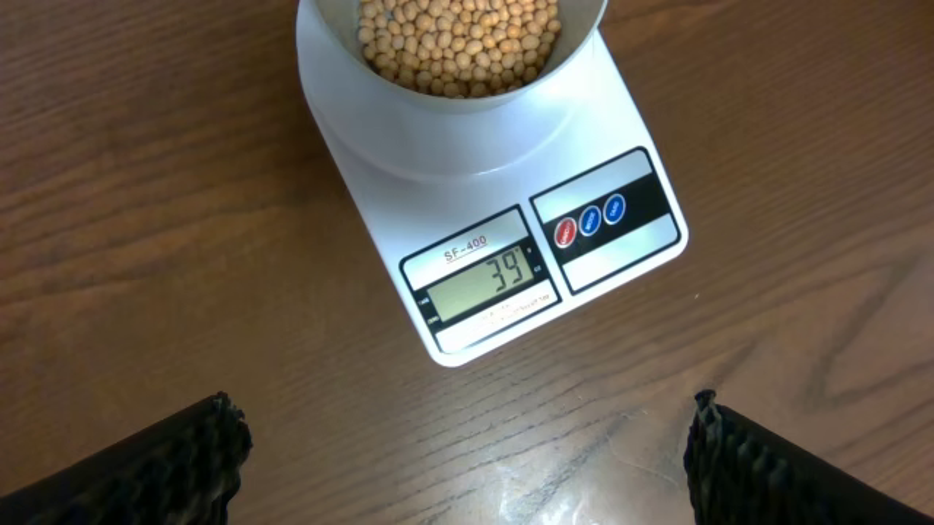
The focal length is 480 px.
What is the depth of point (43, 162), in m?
0.25
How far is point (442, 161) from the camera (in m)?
0.22
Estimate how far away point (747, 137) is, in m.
0.27
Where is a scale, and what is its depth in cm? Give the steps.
Pixel: (437, 190)
Edge pixels: (353, 196), (616, 70)
Span in pixels = √((616 − 353)² + (196 − 70)²) = 292 px
Actual span ≈ 15.0 cm
Distance = focal length × actual span ÷ span in pixels = 480 × 15.0 ÷ 292 = 24.7 cm
